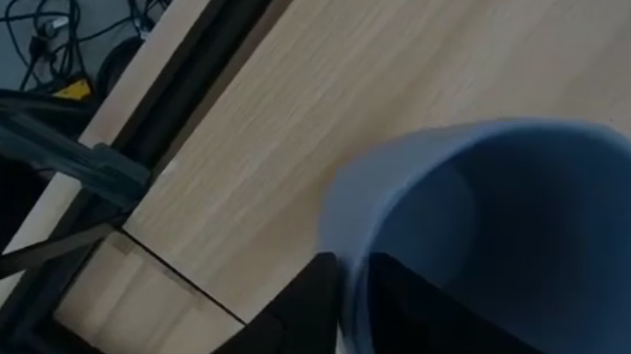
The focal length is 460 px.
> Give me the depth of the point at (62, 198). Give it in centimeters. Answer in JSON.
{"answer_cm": 22.8}
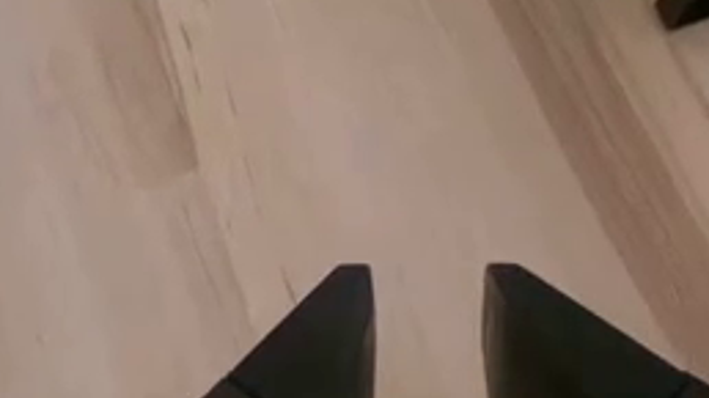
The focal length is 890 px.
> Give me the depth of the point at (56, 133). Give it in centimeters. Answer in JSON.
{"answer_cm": 29.4}
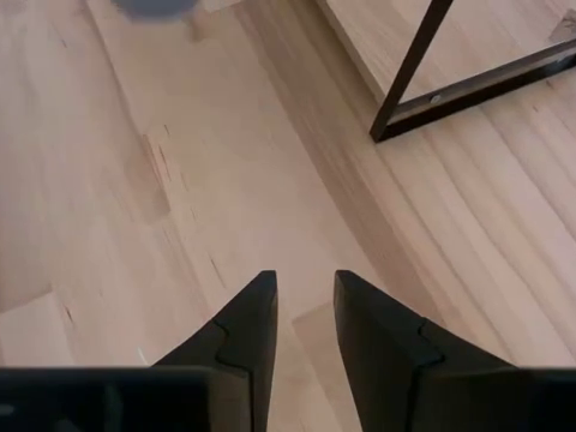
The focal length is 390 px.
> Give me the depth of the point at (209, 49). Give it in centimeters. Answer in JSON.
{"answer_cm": 32.9}
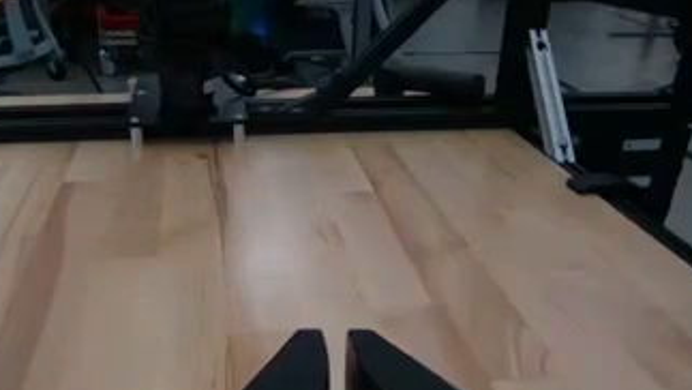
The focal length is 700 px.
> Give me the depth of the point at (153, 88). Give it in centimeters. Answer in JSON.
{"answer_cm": 76.2}
